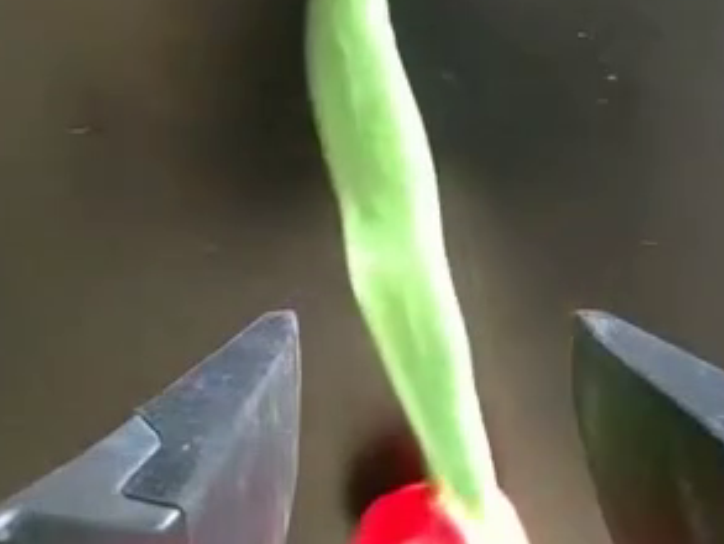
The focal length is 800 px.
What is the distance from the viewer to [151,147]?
133mm

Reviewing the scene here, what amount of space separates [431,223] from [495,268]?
22 mm

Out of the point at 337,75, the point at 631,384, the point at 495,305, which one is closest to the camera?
the point at 631,384

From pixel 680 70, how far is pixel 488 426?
0.242 ft

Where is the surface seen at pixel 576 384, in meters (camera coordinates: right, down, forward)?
(0.028, 0.014, 0.105)

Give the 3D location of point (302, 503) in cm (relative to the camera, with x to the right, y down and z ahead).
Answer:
(-1.1, 4.5, 16.1)

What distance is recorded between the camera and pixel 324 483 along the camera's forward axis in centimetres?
15.9

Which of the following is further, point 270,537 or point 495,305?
point 495,305

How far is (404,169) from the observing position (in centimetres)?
12.3

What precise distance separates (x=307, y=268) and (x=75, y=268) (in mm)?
40

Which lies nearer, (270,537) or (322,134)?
(270,537)

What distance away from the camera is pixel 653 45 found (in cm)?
12.8

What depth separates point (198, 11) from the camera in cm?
12.4

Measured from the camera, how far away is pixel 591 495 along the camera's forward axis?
0.533 feet

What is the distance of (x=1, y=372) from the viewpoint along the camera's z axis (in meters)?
0.148

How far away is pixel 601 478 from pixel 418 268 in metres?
0.044

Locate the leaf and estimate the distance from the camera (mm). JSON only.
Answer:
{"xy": [399, 233], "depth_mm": 125}

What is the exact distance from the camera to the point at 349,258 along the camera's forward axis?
0.429 feet
